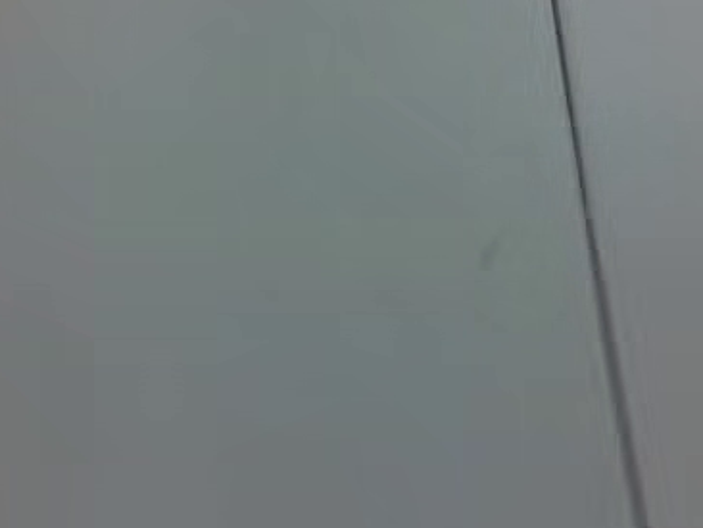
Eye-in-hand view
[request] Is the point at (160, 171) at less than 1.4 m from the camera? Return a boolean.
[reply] true
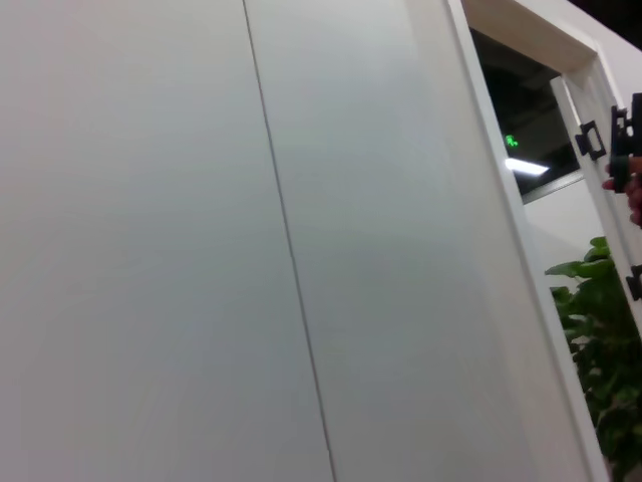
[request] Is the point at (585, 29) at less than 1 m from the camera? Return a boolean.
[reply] false
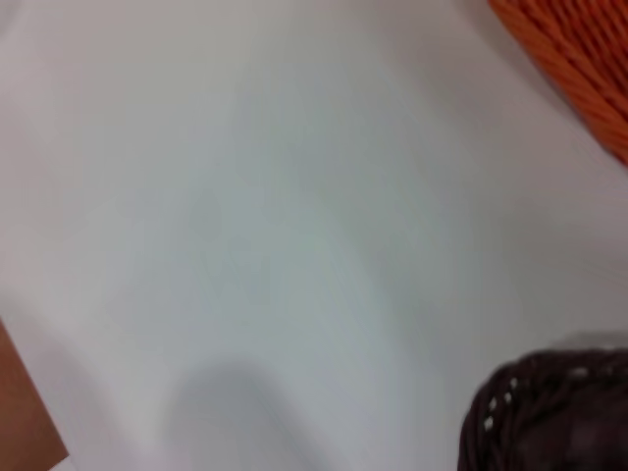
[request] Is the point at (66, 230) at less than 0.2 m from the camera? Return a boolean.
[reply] false
